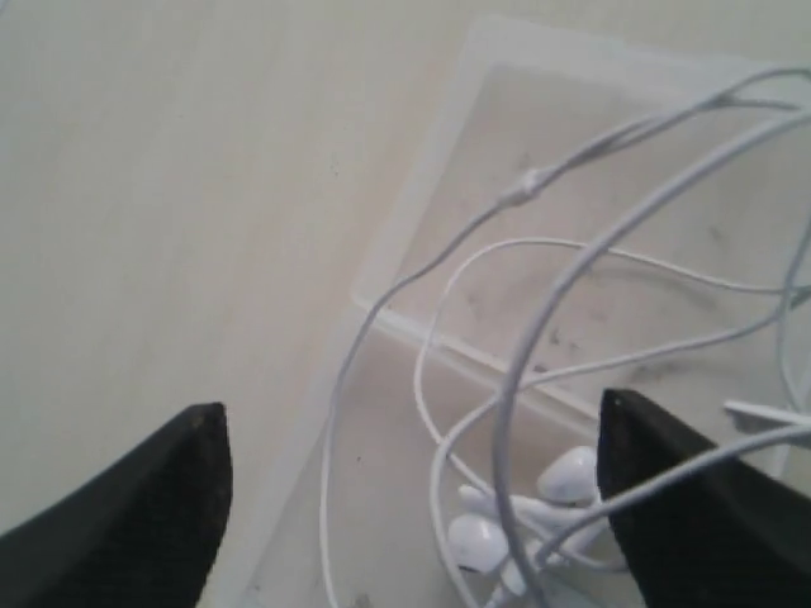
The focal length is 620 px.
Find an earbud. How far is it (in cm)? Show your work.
Location: (477, 541)
Edges: (449, 543), (506, 543)
Size in the image = 506 - 449 = 57 px
Actual size ≈ 1.5 cm
Distance from the camera = focal length × actual size / size in the image = 620 × 1.5 / 57 = 16.3 cm
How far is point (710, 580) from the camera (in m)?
0.075
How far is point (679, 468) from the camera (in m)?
0.092
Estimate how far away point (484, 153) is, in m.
0.194
